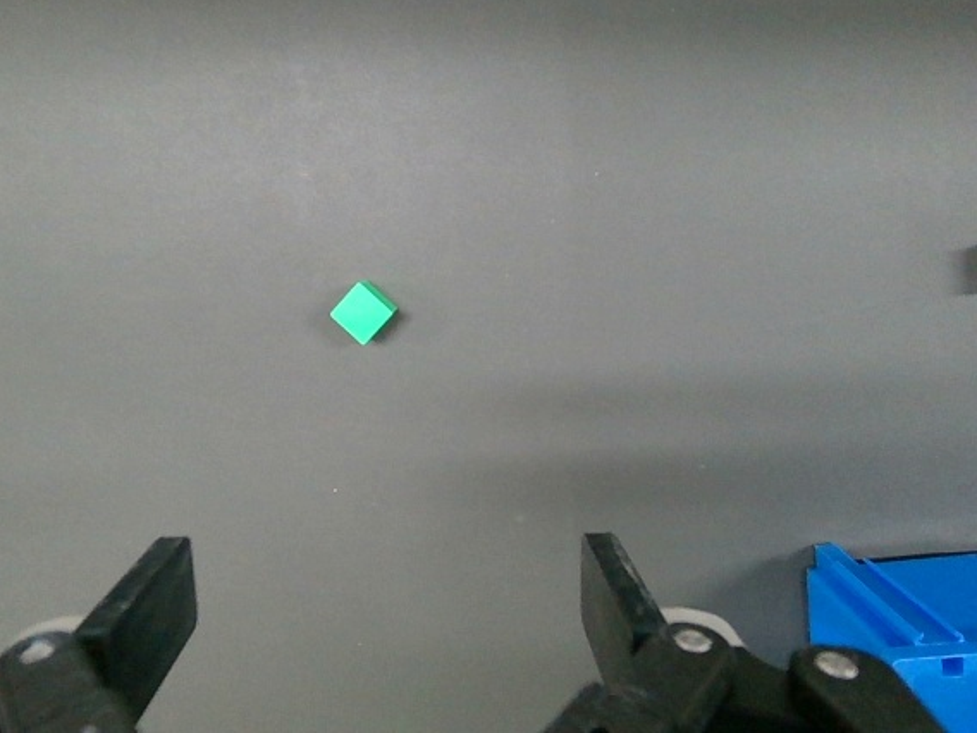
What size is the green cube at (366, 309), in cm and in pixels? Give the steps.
Physical size ≈ 4.3 cm
Opposite edges: (346, 333), (382, 292)
Size in the image = √((382 - 346)² + (333 - 292)²) = 55 px
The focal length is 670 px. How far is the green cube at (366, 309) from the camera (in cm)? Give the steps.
Depth = focal length · physical size / size in the image = 670 · 4.3 / 55 = 52.4 cm
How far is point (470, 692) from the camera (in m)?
0.589
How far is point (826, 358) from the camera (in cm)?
53.7
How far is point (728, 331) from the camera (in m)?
0.539
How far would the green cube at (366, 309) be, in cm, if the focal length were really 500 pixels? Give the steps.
Depth = focal length · physical size / size in the image = 500 · 4.3 / 55 = 39.1 cm
